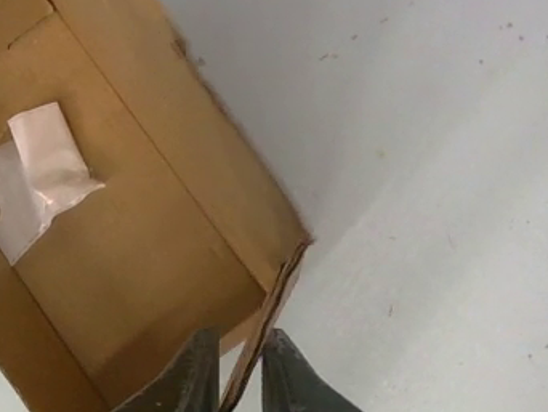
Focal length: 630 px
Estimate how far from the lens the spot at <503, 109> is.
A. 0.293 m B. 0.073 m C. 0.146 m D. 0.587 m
A. 0.293 m
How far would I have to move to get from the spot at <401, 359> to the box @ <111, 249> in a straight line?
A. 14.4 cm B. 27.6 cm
A. 14.4 cm
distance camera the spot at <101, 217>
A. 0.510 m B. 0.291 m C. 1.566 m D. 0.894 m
B. 0.291 m
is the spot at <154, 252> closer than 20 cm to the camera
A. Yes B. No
B. No
